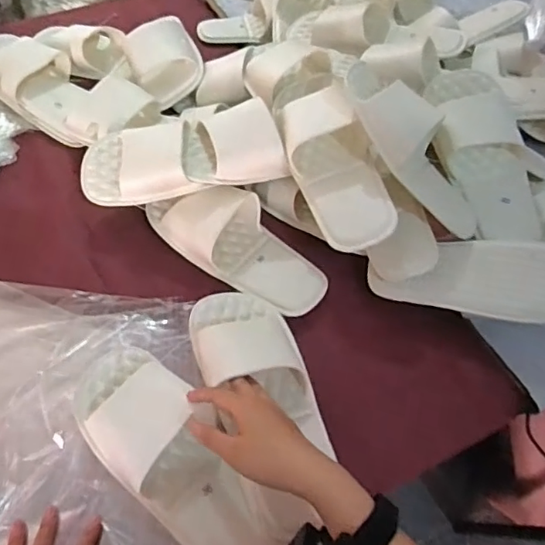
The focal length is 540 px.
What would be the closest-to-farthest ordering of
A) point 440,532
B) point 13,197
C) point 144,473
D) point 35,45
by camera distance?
point 144,473
point 13,197
point 35,45
point 440,532

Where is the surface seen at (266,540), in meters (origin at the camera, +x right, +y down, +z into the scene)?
(-0.007, 0.243, 0.503)

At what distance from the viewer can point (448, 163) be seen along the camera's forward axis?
0.676 metres

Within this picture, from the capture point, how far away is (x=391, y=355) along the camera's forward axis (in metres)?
0.644

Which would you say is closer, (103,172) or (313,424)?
(313,424)

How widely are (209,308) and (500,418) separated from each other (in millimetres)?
338

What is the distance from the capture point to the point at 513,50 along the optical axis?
80.6cm

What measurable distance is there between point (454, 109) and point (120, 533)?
59.9 centimetres

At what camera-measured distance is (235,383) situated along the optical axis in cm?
53.5

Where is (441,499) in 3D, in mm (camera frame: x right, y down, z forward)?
(338, 457, 1139)

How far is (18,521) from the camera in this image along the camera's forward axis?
506 millimetres

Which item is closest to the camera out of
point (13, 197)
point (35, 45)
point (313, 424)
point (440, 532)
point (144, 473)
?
point (144, 473)

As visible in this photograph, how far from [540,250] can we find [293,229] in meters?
0.288

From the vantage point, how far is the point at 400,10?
932mm

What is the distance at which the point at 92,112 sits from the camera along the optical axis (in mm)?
740

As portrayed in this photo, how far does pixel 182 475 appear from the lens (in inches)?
21.15

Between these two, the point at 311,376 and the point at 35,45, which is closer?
the point at 311,376

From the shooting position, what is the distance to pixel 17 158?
2.449 feet

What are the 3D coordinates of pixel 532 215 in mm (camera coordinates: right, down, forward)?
(317, -72, 681)

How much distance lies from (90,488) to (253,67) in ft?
1.867

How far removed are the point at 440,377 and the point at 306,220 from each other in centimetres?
24.5

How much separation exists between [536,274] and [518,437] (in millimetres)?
439

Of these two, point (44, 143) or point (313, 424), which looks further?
point (44, 143)
